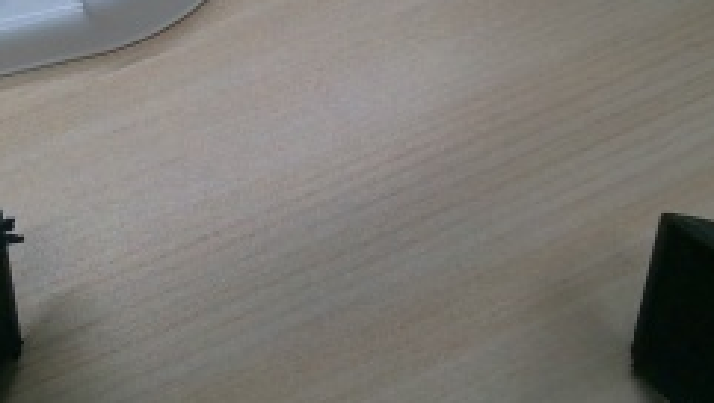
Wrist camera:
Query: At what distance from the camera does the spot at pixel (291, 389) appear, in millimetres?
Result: 96 mm
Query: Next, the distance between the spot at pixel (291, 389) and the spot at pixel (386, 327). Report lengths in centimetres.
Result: 1.8 cm
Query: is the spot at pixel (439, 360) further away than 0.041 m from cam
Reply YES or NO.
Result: YES
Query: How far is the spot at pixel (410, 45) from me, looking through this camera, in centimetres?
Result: 12.7 cm
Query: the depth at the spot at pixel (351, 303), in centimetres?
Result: 10.3 cm
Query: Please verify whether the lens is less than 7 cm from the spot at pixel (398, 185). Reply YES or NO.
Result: NO
